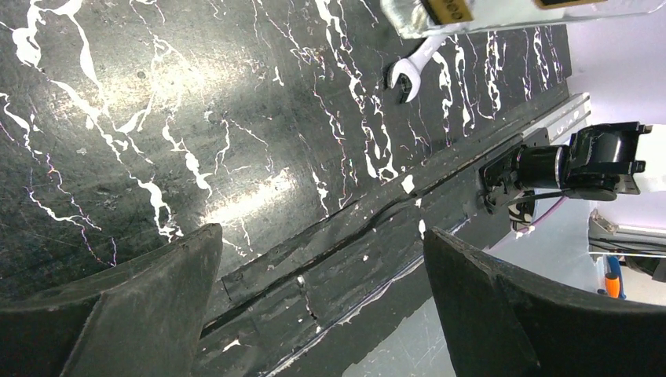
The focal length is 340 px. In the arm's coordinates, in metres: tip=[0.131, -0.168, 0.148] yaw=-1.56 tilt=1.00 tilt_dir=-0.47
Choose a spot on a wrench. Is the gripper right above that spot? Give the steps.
Wrench: at (405, 70)
Spot straight below the gripper: (218, 209)
Error right in the picture: about 0.197 m
Error up in the picture: about 0.139 m
Picture right, in the arm's axes = (cos(yaw), sin(yaw)) = (cos(-1.56), sin(-1.56)) = (0.011, -1.000)
Picture up, in the arm's axes = (-sin(yaw), cos(yaw)) = (1.000, 0.011)
Move = error right * picture right + error up * picture up = 0.197 * (0.011, -1.000) + 0.139 * (1.000, 0.011) = (0.141, -0.195) m
Goal = tip + move = (0.131, -0.168) + (0.141, -0.195) = (0.272, -0.363) m
Distance to move = sqrt(0.141^2 + (-0.195)^2) = 0.241 m
Lined up (within 0.02 m)? 0.241 >= 0.02, so no
